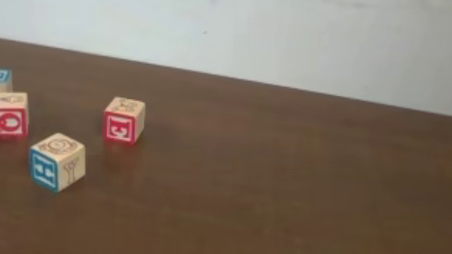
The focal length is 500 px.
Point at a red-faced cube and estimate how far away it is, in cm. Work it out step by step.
Position in the image: (127, 109)
Edge pixels: (124, 98), (124, 143)
Size in pixels = 143 - 98 = 45 px
Physical size ≈ 4.2 cm
Depth = focal length * physical size / size in pixels = 500 * 4.2 / 45 = 46.7 cm
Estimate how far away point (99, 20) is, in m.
0.623
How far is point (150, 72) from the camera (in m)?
0.620
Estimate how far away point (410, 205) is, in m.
0.438
